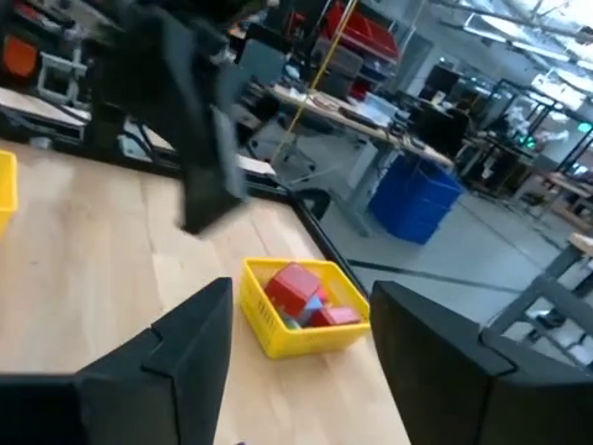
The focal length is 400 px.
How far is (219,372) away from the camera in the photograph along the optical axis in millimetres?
85

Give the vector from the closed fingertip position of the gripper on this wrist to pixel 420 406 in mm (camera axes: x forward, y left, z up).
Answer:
(-30, -23, -17)

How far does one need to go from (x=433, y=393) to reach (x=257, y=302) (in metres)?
0.371

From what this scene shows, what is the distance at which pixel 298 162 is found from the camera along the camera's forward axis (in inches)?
146.03

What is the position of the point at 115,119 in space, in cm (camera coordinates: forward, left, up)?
(58.0, 27.4, 15.6)

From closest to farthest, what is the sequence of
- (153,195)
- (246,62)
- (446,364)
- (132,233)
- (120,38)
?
1. (446,364)
2. (120,38)
3. (132,233)
4. (153,195)
5. (246,62)

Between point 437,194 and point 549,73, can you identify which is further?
point 549,73

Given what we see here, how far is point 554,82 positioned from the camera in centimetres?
503.8

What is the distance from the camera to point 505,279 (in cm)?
377.2

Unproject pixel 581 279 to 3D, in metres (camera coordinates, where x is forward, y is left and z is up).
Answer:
(2.627, -1.762, -0.359)

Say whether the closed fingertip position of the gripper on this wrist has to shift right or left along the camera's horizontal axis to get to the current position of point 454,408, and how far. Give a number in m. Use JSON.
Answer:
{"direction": "right", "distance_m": 0.025}

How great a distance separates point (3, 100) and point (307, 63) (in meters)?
2.713

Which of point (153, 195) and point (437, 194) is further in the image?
point (437, 194)

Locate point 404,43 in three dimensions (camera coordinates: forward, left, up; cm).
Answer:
(537.7, -140.3, 234.5)

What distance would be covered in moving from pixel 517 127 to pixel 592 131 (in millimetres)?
753

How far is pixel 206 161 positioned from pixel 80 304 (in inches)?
9.91

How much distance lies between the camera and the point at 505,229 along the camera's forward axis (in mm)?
5279

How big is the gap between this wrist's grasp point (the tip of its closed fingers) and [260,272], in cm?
36.9

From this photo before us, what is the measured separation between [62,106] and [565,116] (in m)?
5.767

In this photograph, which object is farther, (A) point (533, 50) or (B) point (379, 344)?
(A) point (533, 50)

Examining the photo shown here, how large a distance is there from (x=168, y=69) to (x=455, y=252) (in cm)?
391.1

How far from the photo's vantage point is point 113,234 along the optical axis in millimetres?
469

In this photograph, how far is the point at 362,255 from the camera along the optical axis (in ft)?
9.287

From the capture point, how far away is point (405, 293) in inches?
3.71

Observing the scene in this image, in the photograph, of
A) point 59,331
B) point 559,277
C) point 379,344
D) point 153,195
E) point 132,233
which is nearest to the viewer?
point 379,344

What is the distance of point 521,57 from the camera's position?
509.7cm

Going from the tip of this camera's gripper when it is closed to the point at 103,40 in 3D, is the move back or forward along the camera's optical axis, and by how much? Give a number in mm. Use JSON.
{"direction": "forward", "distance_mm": 98}
